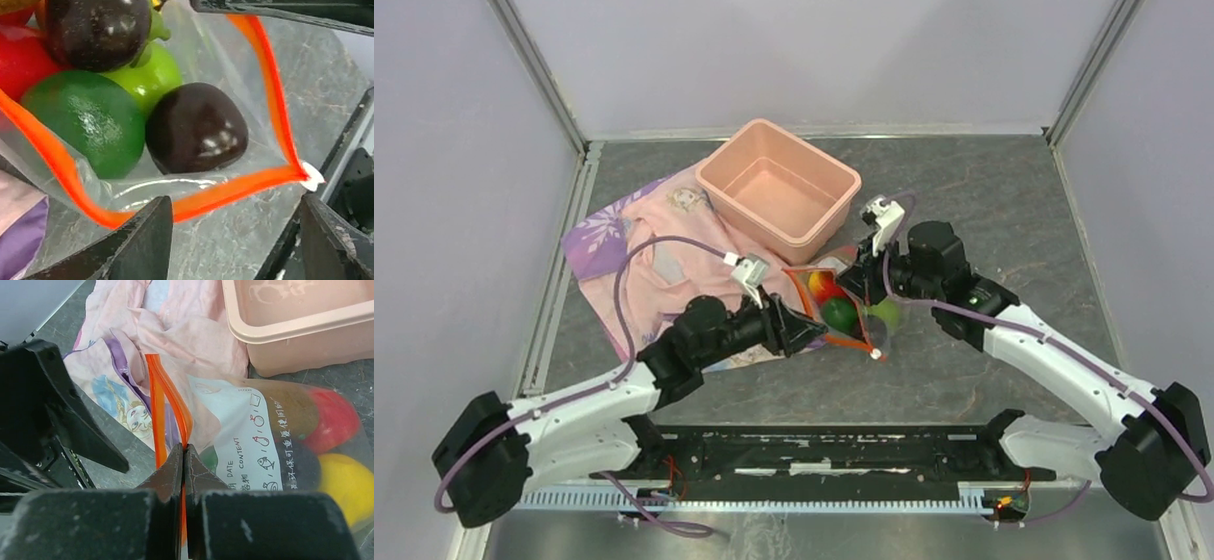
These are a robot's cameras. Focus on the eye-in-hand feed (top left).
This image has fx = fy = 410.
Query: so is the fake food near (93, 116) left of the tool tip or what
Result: Yes
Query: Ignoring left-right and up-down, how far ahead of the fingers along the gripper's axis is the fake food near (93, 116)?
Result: 6.3 cm
